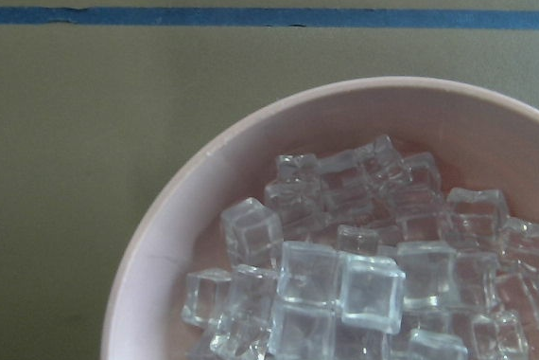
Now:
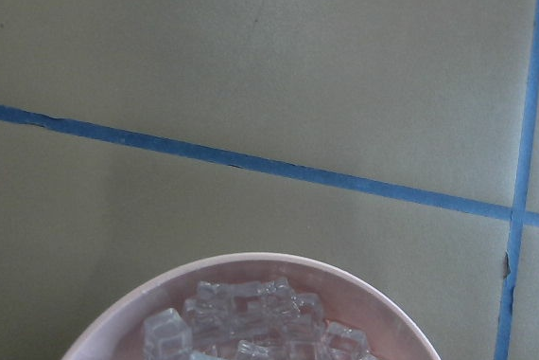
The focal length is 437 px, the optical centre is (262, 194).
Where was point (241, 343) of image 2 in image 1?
[341, 228]
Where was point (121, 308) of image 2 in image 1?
[185, 181]
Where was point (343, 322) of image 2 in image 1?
[469, 186]
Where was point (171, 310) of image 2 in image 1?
[250, 200]
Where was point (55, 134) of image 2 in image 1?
[83, 27]
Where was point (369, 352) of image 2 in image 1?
[510, 217]
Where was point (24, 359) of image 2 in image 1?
[102, 283]
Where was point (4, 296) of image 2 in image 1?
[68, 218]
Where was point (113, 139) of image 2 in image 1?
[148, 21]
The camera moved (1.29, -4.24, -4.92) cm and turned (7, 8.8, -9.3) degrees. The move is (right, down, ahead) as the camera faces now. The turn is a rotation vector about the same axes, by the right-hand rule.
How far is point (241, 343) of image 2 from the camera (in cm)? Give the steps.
In image 1: (341, 228)
Lens distortion: small
Without the rotation = (341, 228) rotated by (-7, -8.8, 9.3) degrees = (263, 288)
Parallax in y = 288 - 343 = -55 px
Pixels from centre = 288 - 194 = 94 px
Depth = (focal length * move down - pixels from centre * move ahead) / parallax = (437 * (-4.24) - 94 * (-4.92)) / (-55) = (-1852.88 - (-462.48)) / (-55) = -1390.4 / (-55) = 25.3 cm
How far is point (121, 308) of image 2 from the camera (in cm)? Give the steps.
In image 1: (185, 181)
Lens distortion: small
Without the rotation = (185, 181) rotated by (-7, -8.8, 9.3) degrees = (112, 216)
Parallax in y = 216 - 308 = -92 px
Pixels from centre = 216 - 194 = 22 px
Depth = (focal length * move down - pixels from centre * move ahead) / parallax = (437 * (-4.24) - 22 * (-4.92)) / (-92) = (-1852.88 - (-108.24)) / (-92) = -1744.64 / (-92) = 19.0 cm
